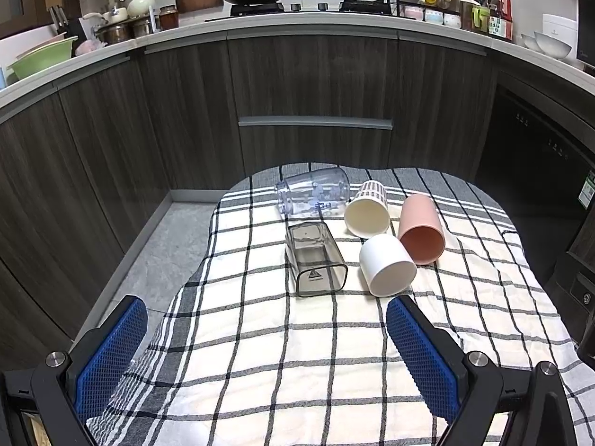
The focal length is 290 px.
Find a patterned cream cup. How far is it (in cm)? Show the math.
Pixel: (368, 208)
Edges: (344, 212), (388, 206)
Apparent size = √((388 - 344)² + (212 - 206)²) = 44 px
Actual size ≈ 6.9 cm
Depth = focal length × actual size / apparent size = 290 × 6.9 / 44 = 45.5 cm
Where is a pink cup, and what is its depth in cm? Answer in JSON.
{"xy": [421, 229], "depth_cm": 38.3}
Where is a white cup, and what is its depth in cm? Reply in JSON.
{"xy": [387, 266], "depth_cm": 32.4}
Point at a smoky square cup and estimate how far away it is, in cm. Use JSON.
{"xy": [314, 258], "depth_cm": 38.3}
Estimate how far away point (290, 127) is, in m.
1.064
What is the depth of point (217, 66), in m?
0.952
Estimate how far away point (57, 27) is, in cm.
91.1
